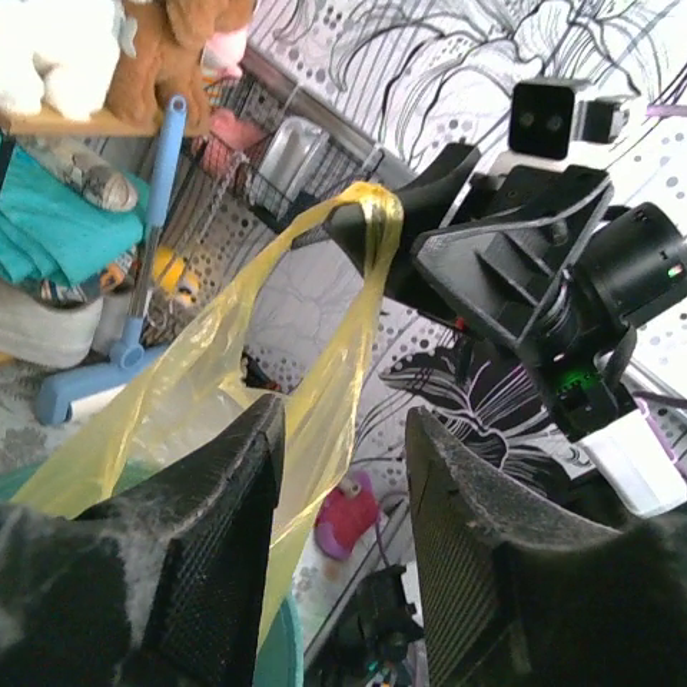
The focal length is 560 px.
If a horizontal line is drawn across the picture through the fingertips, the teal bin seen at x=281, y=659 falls below it.
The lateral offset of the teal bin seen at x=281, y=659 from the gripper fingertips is 0.045 m left.
